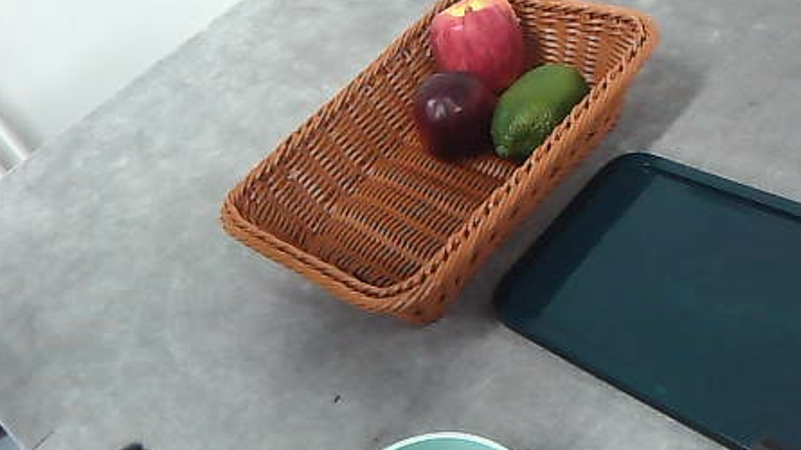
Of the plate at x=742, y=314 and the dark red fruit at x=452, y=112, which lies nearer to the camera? The plate.
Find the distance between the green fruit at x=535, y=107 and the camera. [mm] 543 millimetres.
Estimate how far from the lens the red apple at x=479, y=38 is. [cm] 59.2 centimetres.
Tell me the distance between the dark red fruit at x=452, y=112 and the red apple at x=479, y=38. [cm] 7.0 centimetres.
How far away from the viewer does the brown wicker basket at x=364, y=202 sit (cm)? 60.4 centimetres.
